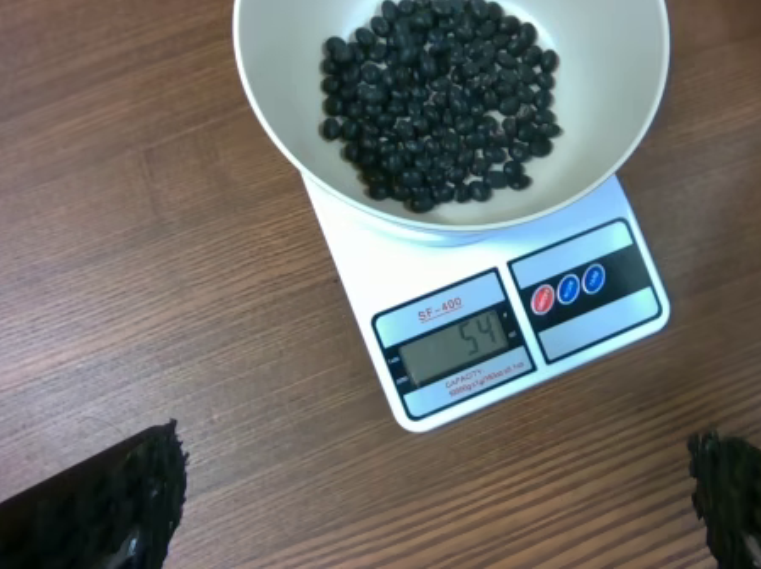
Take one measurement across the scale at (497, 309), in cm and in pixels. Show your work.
Actual span: about 15.1 cm
Edge pixels: (354, 309), (629, 203)
Span in pixels = sqrt((629 - 354)^2 + (309 - 203)^2) = 295 px
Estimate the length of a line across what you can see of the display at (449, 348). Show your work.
Actual span: about 5.1 cm
Edge pixels: (405, 368), (500, 327)
Span in pixels = sqrt((500 - 405)^2 + (368 - 327)^2) = 103 px
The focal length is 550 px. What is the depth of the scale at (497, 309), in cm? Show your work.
Depth = focal length * actual span / span in pixels = 550 * 15.1 / 295 = 28.2 cm
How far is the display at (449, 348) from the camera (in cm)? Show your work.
Depth = focal length * actual span / span in pixels = 550 * 5.1 / 103 = 27.2 cm
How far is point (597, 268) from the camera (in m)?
0.28
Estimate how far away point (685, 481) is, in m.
0.29
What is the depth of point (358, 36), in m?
0.27
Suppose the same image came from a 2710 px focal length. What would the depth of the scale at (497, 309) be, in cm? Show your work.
Depth = focal length * actual span / span in pixels = 2710 * 15.1 / 295 = 138.7 cm
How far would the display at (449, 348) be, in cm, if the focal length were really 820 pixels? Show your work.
Depth = focal length * actual span / span in pixels = 820 * 5.1 / 103 = 40.6 cm
